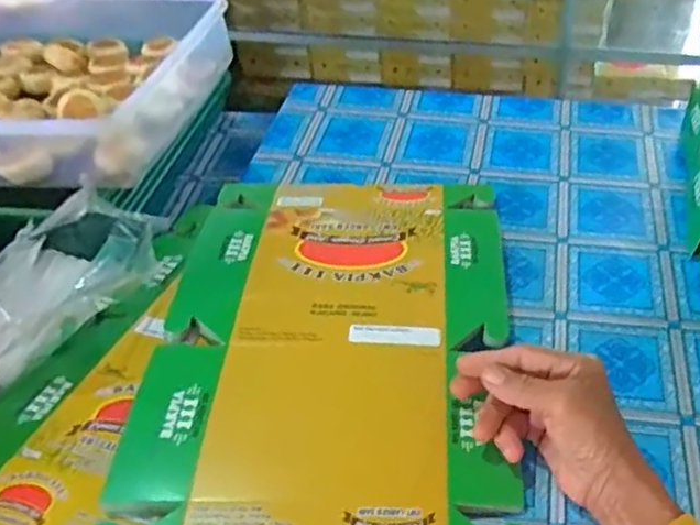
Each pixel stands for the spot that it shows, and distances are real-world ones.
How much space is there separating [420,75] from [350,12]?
18.0cm

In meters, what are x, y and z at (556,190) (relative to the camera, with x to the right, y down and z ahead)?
(0.208, -0.073, 0.676)

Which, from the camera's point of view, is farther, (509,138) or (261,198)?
(509,138)

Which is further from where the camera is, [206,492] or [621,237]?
[621,237]

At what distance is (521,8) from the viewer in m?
1.36

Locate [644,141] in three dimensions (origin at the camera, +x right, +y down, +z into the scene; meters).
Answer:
(0.322, -0.135, 0.722)

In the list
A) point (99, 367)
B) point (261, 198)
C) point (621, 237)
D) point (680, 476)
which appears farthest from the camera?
point (261, 198)

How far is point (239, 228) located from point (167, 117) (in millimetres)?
136

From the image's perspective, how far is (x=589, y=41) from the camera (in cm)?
126.8

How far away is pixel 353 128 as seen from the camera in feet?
2.60

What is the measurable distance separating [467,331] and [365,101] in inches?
15.70

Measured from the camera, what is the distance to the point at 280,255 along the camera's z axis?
58.7cm

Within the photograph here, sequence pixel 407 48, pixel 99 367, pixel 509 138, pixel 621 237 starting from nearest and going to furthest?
1. pixel 99 367
2. pixel 621 237
3. pixel 509 138
4. pixel 407 48

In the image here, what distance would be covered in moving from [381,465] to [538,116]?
19.27 inches

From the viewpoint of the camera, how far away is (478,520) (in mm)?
415

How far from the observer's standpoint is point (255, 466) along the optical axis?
44.5 centimetres

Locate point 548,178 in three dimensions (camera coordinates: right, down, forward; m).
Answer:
(0.205, -0.087, 0.693)

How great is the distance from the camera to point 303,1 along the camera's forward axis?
4.878 feet

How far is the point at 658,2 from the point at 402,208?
1011 millimetres

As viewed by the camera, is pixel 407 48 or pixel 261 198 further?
pixel 407 48

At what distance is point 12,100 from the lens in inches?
29.76

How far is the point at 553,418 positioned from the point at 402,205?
0.959 feet

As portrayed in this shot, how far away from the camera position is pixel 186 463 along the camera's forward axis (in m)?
0.45
